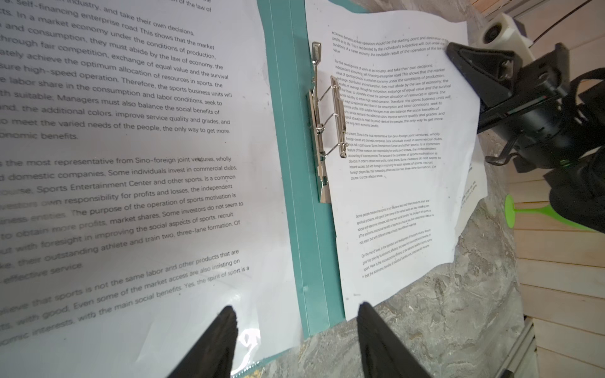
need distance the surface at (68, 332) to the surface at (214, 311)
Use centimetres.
7.2
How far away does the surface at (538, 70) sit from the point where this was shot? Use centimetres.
21.9
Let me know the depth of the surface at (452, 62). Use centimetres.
24.3
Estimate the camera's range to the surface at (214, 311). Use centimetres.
14.4
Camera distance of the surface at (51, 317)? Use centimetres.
10.5
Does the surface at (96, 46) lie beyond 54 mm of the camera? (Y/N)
Y
